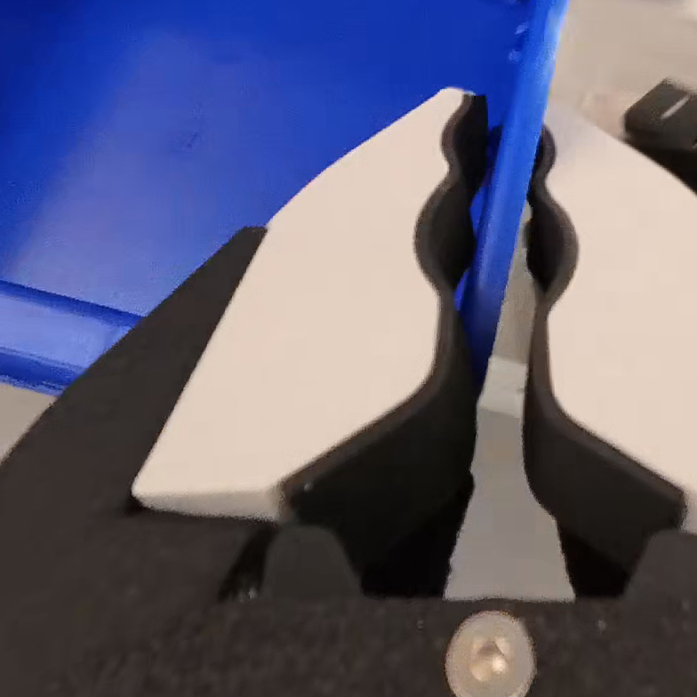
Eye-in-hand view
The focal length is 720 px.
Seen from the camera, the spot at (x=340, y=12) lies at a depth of 21.7 centimeters.
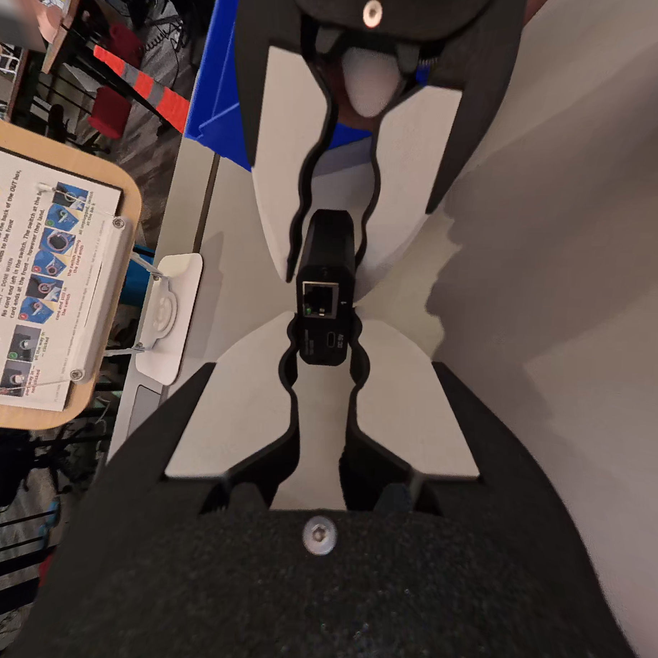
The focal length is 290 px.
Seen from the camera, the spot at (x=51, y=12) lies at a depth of 175.1 centimeters.
